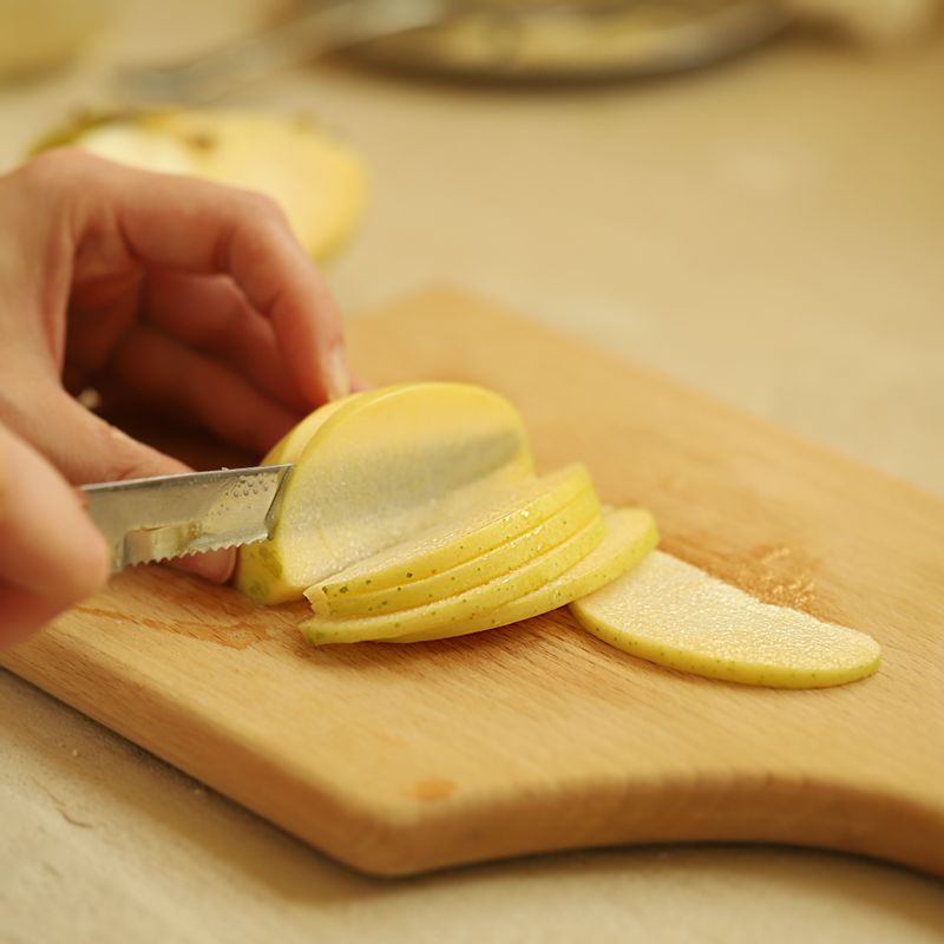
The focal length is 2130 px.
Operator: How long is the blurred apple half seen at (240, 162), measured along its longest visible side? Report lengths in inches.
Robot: approximately 3.2in
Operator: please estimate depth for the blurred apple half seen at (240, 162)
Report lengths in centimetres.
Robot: approximately 54.0cm
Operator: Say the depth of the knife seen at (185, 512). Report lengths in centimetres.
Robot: approximately 37.2cm
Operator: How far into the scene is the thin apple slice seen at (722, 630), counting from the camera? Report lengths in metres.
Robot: approximately 0.381m
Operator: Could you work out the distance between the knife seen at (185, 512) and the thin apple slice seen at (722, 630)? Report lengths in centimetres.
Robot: approximately 9.8cm
